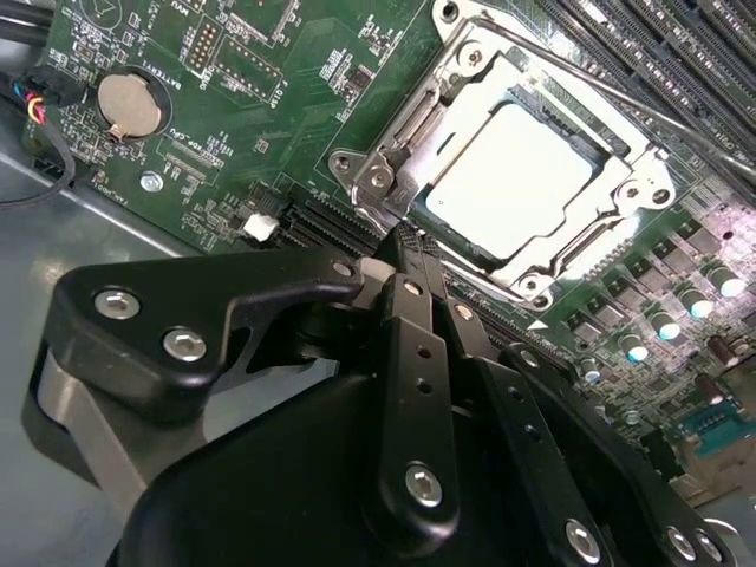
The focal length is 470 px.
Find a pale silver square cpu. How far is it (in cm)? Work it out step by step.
Position in the image: (510, 180)
Endpoints: (469, 239), (556, 133)
Size in pixels = √((556 − 469)² + (239 − 133)²) = 137 px
True size ≈ 4.3 cm
Depth = focal length × true size ÷ size in pixels = 470 × 4.3 ÷ 137 = 14.8 cm
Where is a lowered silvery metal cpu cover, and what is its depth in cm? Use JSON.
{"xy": [597, 112], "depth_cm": 14.4}
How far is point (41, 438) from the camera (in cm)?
7.7
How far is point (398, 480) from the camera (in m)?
0.062
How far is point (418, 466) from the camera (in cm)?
6.5
